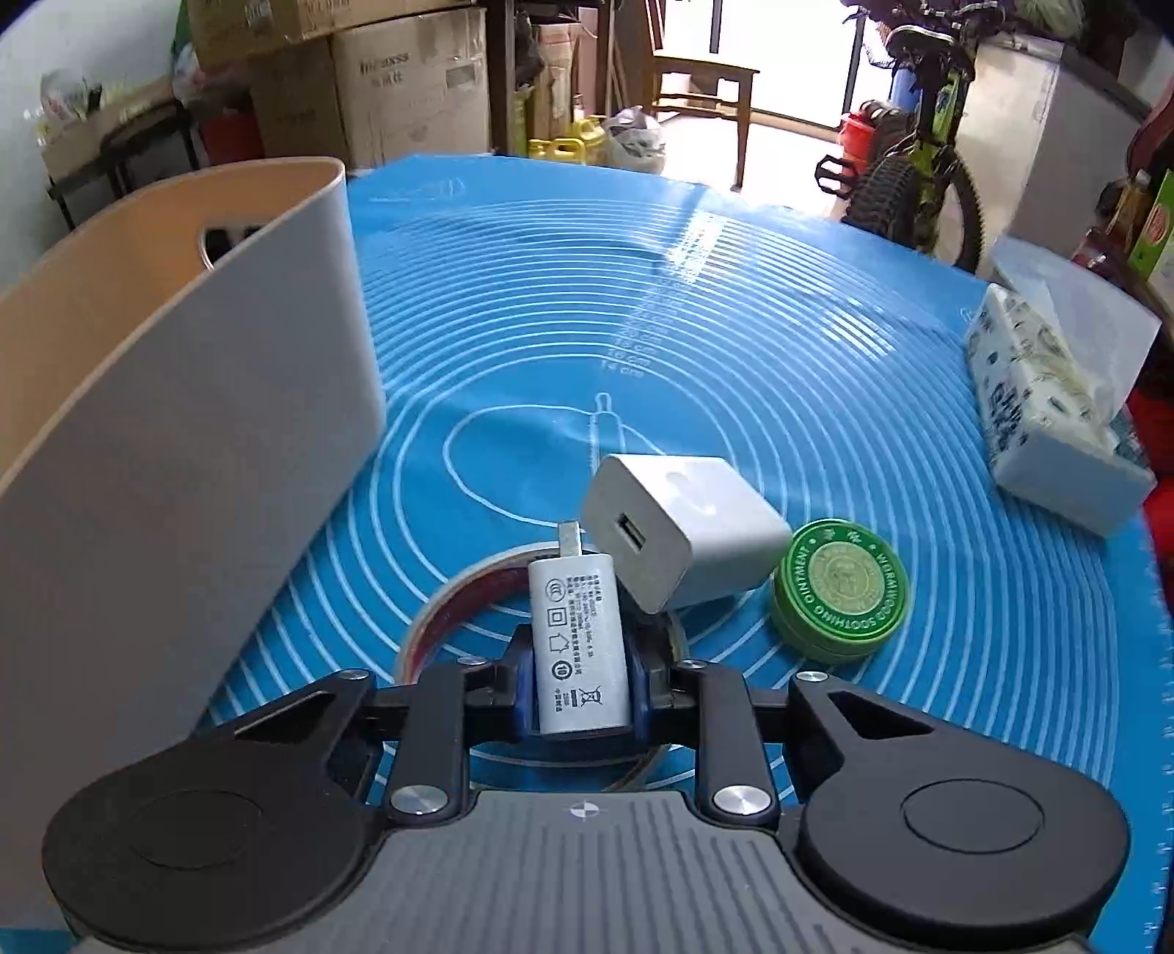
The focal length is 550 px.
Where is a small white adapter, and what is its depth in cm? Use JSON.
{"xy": [687, 531], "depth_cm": 13.6}
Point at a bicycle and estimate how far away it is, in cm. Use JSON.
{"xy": [899, 197], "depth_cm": 40.9}
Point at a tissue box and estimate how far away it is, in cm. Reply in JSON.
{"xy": [1049, 452], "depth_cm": 17.6}
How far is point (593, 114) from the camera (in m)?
1.42
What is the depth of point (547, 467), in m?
0.21
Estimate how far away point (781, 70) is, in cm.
195.5
